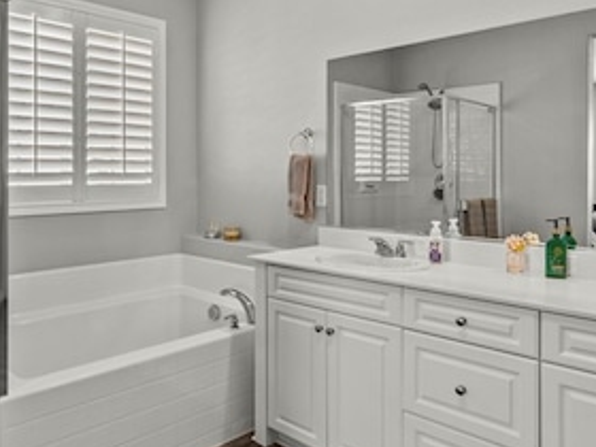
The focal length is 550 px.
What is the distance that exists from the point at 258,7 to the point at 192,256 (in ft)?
5.37

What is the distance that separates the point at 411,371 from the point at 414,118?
3.86 feet

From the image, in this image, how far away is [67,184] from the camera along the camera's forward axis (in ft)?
9.78

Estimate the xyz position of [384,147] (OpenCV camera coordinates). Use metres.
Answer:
(0.41, -0.39, 2.78)

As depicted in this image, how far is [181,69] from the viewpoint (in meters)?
3.54

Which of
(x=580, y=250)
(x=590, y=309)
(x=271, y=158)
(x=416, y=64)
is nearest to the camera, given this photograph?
(x=590, y=309)

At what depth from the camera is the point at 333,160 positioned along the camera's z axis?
297cm

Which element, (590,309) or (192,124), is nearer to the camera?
(590,309)

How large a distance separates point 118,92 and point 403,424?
7.72 ft

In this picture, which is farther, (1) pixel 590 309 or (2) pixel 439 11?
(2) pixel 439 11

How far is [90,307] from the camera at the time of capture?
310 cm

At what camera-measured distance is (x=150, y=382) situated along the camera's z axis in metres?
2.27

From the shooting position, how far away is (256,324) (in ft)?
8.41

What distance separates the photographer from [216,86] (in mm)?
3530

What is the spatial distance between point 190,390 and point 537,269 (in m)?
1.52

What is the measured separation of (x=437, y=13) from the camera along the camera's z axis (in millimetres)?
2530

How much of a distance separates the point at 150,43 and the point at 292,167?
4.11 feet

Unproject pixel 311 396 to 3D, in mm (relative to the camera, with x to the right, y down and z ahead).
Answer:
(37, 718, 2410)

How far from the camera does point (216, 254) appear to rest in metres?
3.44

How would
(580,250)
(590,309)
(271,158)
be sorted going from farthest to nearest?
1. (271,158)
2. (580,250)
3. (590,309)

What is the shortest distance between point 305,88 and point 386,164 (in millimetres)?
673

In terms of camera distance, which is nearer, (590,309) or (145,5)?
(590,309)

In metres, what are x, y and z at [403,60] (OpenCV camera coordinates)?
(0.49, -0.79, 2.66)
